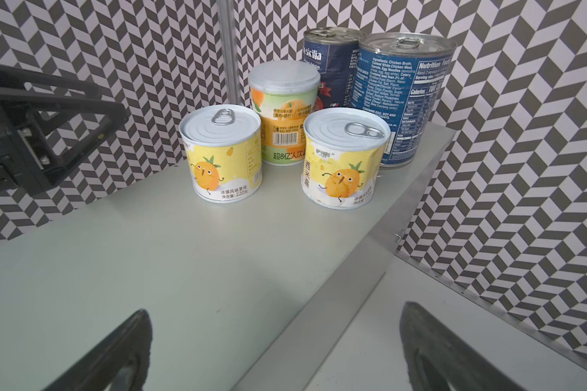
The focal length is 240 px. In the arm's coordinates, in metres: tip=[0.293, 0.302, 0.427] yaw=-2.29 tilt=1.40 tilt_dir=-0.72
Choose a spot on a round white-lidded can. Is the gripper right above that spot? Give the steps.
Round white-lidded can: pixel (348, 134)
Going straight down, the gripper lands at: (270, 387)
Offset right in the picture ≈ 0.072 m
Offset up in the picture ≈ 0.150 m
Picture right, in the arm's axes = (cos(yaw), sin(yaw)) = (cos(-2.29), sin(-2.29)) = (-0.659, -0.752)
Picture up, in the arm's axes = (-sin(yaw), cos(yaw)) = (0.752, -0.659)
Move = offset right · picture right + offset up · picture up = 0.072 · (-0.659, -0.752) + 0.150 · (0.752, -0.659) = (0.065, -0.153) m
Goal = tip + move = (0.293, 0.302) + (0.065, -0.153) = (0.358, 0.149) m
Distance to move = √(0.065² + (-0.153)²) = 0.166 m
Lined up (within 0.02 m)? 0.166 ≥ 0.02, so no
